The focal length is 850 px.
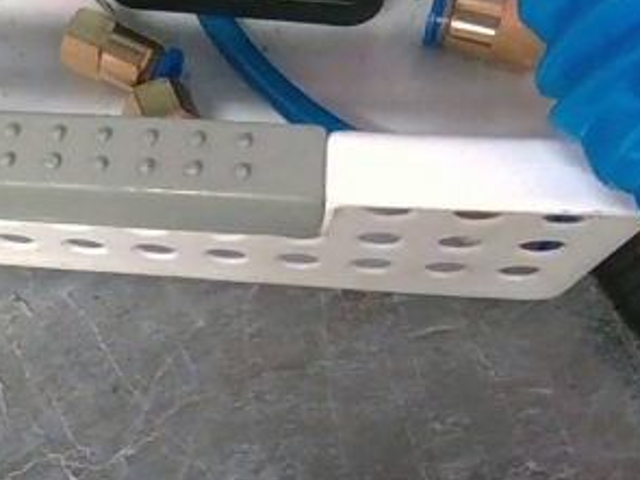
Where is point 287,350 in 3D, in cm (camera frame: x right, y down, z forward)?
(-0.7, 2.4, 18.5)

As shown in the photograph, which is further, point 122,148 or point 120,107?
point 120,107

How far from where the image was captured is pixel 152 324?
18.5cm

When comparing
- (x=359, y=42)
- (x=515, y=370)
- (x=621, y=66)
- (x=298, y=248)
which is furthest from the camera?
(x=359, y=42)

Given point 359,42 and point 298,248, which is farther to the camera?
point 359,42

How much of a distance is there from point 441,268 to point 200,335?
54mm

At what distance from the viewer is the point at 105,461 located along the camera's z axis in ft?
0.569

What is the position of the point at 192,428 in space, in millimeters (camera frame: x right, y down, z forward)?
(-28, 41, 177)

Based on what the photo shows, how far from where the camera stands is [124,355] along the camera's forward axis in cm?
18.2

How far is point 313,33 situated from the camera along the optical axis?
8.32 inches

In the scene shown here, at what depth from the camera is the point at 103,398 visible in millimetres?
178

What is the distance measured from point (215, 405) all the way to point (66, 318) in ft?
0.129

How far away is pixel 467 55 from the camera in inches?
8.26

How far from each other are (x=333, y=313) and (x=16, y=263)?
0.071m

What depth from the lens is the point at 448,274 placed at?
0.174 meters

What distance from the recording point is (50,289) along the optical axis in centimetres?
18.7

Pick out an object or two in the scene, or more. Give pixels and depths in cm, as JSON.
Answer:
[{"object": "white perforated basket", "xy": [40, 177], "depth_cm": 10.8}]

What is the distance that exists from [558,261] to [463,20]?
69 mm
